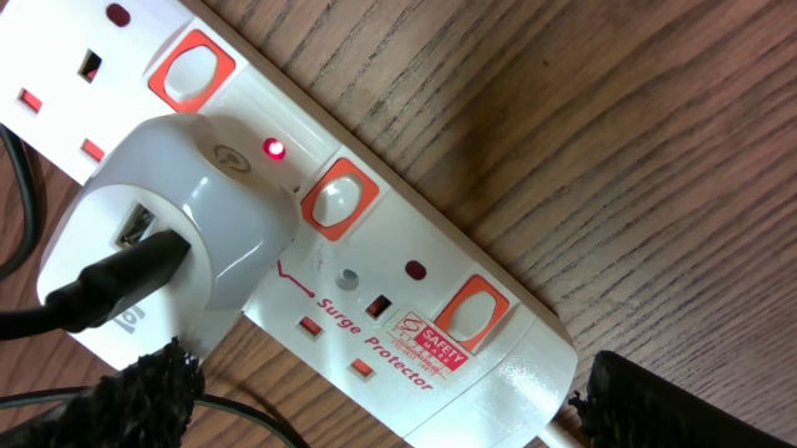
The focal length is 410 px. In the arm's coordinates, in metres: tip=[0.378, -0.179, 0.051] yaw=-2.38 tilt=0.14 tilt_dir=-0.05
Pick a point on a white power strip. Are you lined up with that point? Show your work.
White power strip: at (386, 299)
Spot straight below the gripper: (404, 304)
Gap right in the picture ≈ -0.006 m
Gap up in the picture ≈ 0.001 m
Picture right, in the arm's axes = (cos(yaw), sin(yaw)) = (cos(-2.38), sin(-2.38)) = (-0.724, -0.690)
Picture up, in the arm's axes = (-sin(yaw), cos(yaw)) = (0.690, -0.724)
Move = gap right × picture right + gap up × picture up = -0.006 × (-0.724, -0.690) + 0.001 × (0.690, -0.724) = (0.005, 0.003) m
Target = tip + move = (0.378, -0.179) + (0.005, 0.003) = (0.383, -0.176) m
Length of the move = √(0.005² + 0.003²) = 0.006 m
Lined up (within 0.02 m)? 0.006 < 0.02, so yes
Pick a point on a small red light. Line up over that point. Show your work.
Small red light: at (272, 147)
Spot straight below the gripper: (404, 304)
Gap right in the picture ≈ -0.038 m
Gap up in the picture ≈ 0.047 m
Picture right, in the arm's axes = (cos(yaw), sin(yaw)) = (cos(-2.38), sin(-2.38)) = (-0.724, -0.690)
Picture up, in the arm's axes = (-sin(yaw), cos(yaw)) = (0.690, -0.724)
Move = gap right × picture right + gap up × picture up = -0.038 × (-0.724, -0.690) + 0.047 × (0.690, -0.724) = (0.060, -0.008) m
Target = tip + move = (0.378, -0.179) + (0.060, -0.008) = (0.438, -0.187) m
Length of the move = √(0.060² + (-0.008)²) = 0.061 m
Already lined up (within 0.02 m)? 0.061 ≥ 0.02, so no
